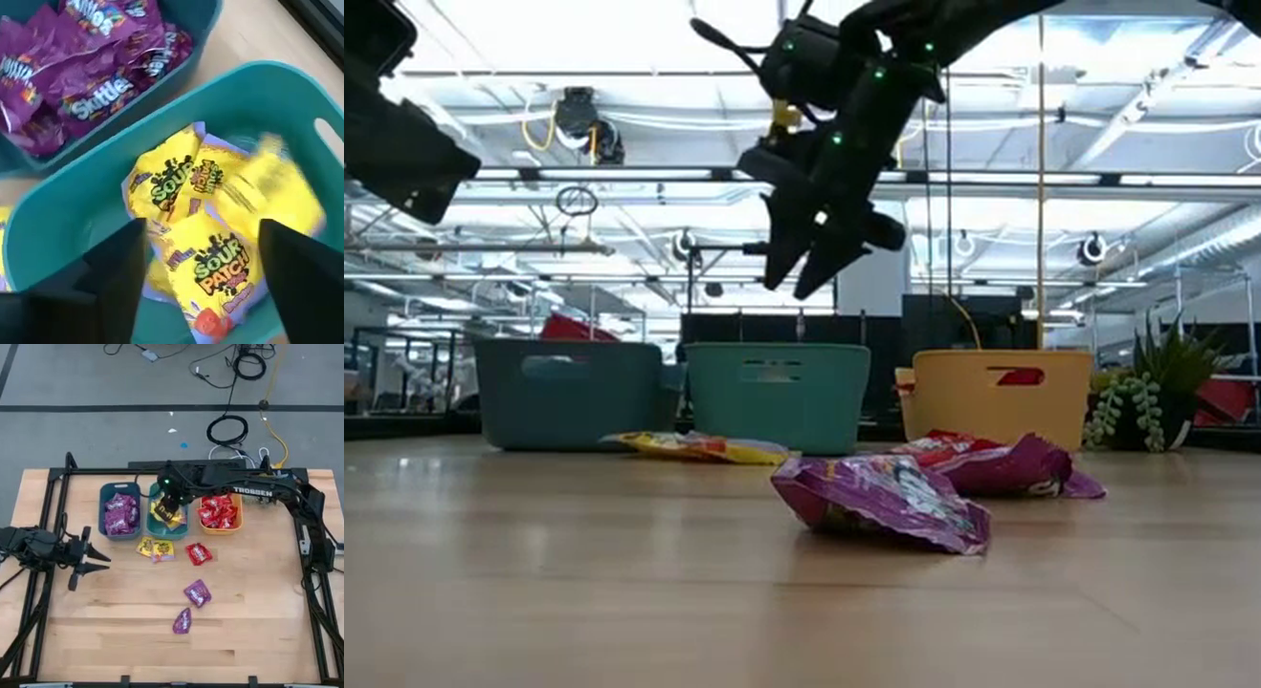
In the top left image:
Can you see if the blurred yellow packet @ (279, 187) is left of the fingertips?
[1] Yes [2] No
2
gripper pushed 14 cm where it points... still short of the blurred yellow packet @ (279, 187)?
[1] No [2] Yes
1
